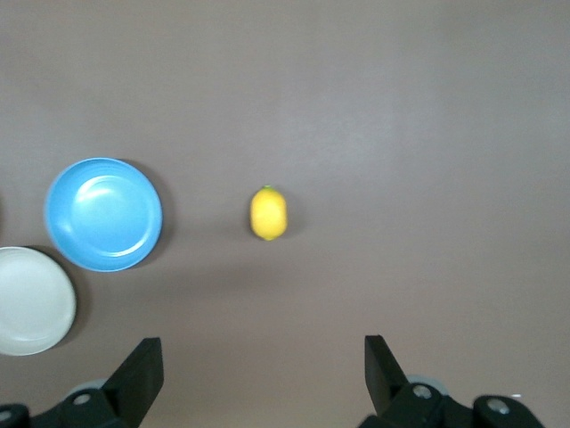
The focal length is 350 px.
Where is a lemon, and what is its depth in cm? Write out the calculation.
Location: (268, 214)
Endpoints: (268, 185), (268, 240)
Size in the image = 240 - 185 = 55 px
Actual size ≈ 9.0 cm
Depth = focal length × actual size / size in the image = 350 × 9.0 / 55 = 57.3 cm
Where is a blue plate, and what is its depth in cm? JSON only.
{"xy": [105, 214], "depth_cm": 60.6}
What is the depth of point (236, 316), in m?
0.635
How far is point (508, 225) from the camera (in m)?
0.617
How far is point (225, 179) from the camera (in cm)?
60.8
